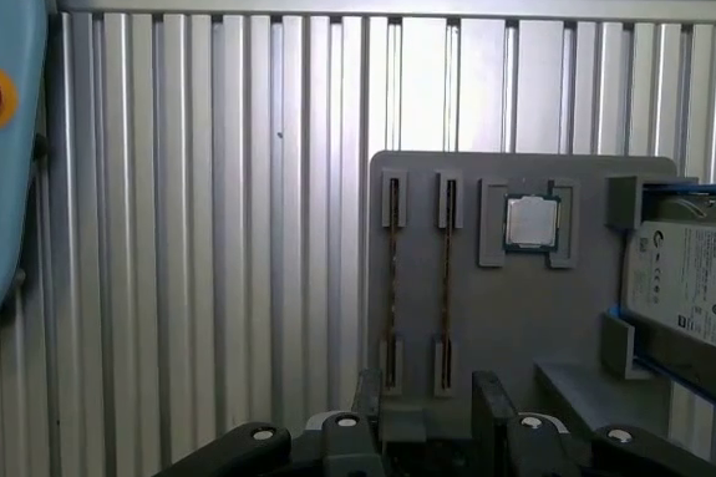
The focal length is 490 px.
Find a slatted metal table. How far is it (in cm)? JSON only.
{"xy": [218, 240], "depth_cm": 33.6}
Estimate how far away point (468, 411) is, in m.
0.339
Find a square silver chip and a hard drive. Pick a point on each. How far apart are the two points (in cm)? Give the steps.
Square silver chip: at (533, 222), depth: about 31.8 cm
Hard drive: at (705, 284), depth: about 24.6 cm
Difference across the image: about 7.5 cm
Depth difference = 31.8 - 24.6 = 7.2 cm
Total distance = sqrt(difference across the image^2 + depth difference^2) = sqrt(7.5^2 + 7.2^2) = 10.4 cm
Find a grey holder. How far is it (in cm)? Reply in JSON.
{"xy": [517, 340], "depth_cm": 33.6}
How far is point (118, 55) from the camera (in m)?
0.326
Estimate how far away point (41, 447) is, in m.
0.346
